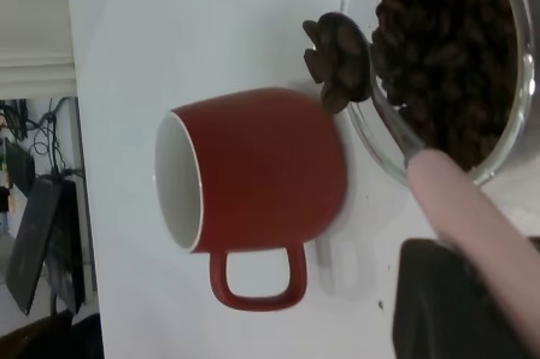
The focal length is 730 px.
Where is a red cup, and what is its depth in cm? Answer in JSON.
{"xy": [251, 170], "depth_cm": 37.9}
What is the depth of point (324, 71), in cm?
21.7
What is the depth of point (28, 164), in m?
1.997
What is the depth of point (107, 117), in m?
0.884
